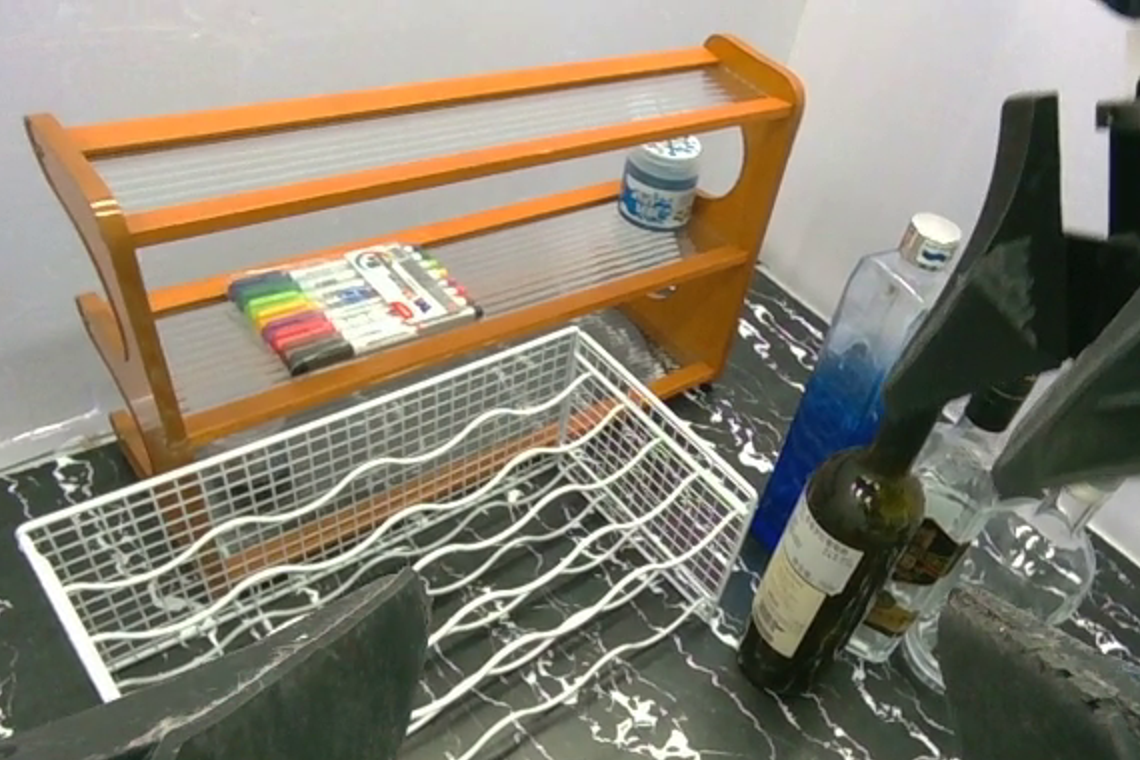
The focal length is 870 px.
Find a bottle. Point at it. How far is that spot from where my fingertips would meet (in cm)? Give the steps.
Where the fingertips would meet: pixel (674, 589), depth ≈ 14.9 cm
Bottle: pixel (855, 523), depth ≈ 51.5 cm
Ahead = object depth - fingertip depth = 51.5 - 14.9 = 36.6 cm
Right of the fingertips ≈ 10.1 cm
Down from the fingertips ≈ 0.4 cm
Straight-line distance = sqrt(ahead^2 + right^2 + down^2) = sqrt(36.6^2 + 10.1^2 + 0.4^2) = 38.0 cm
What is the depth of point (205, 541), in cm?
50.4
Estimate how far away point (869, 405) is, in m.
0.595
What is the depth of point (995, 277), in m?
0.310
